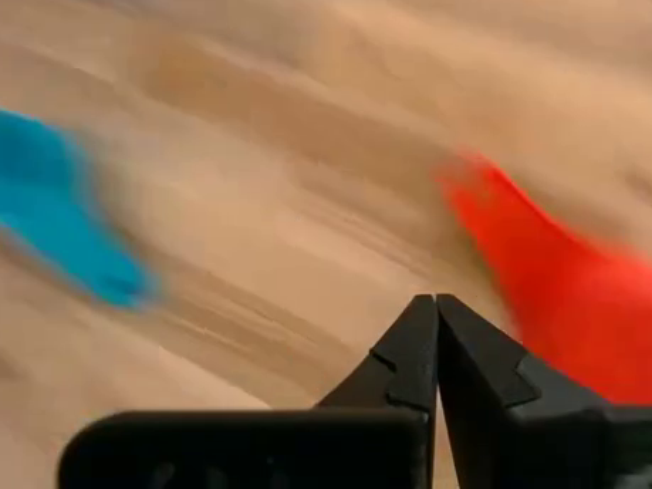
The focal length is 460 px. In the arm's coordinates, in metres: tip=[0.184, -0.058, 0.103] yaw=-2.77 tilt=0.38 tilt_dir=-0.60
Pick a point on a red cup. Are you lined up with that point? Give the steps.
Red cup: pixel (585, 312)
Spot straight below the gripper: (468, 262)
Offset right in the picture ≈ 0.054 m
Offset up in the picture ≈ -0.022 m
Picture right, in the arm's axes = (cos(yaw), sin(yaw)) = (cos(-2.77), sin(-2.77)) = (-0.932, -0.363)
Picture up, in the arm's axes = (-sin(yaw), cos(yaw)) = (0.363, -0.932)
Move = offset right × picture right + offset up × picture up = 0.054 × (-0.932, -0.363) + (-0.022) × (0.363, -0.932) = (-0.058, 0.001) m
Target = tip + move = (0.184, -0.058) + (-0.058, 0.001) = (0.126, -0.057) m
Distance to move = √((-0.058)² + 0.001²) = 0.058 m
Lined up (within 0.02 m)? 0.058 ≥ 0.02, so no
